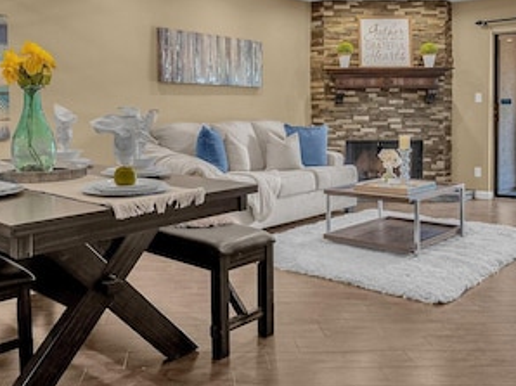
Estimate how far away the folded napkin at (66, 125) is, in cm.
279.1
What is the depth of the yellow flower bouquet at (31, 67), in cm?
224.2
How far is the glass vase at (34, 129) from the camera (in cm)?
236.7
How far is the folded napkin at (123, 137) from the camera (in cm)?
208.4
